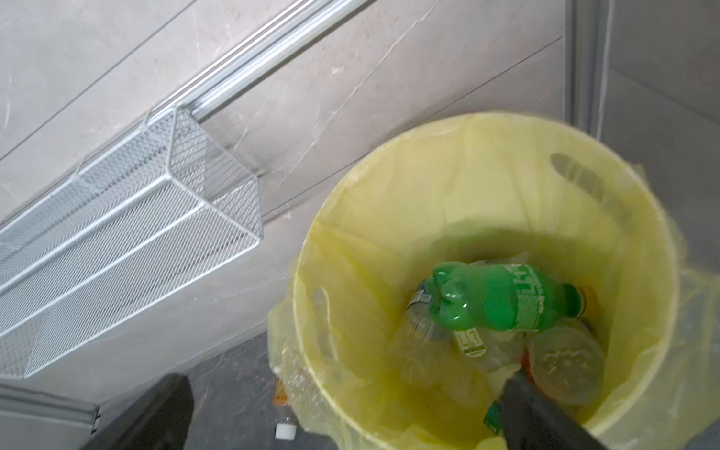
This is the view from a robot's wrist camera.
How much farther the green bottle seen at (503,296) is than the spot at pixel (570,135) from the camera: 65 millimeters.
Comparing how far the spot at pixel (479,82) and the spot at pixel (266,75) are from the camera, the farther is the spot at pixel (479,82).
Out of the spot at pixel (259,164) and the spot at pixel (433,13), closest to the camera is the spot at pixel (433,13).
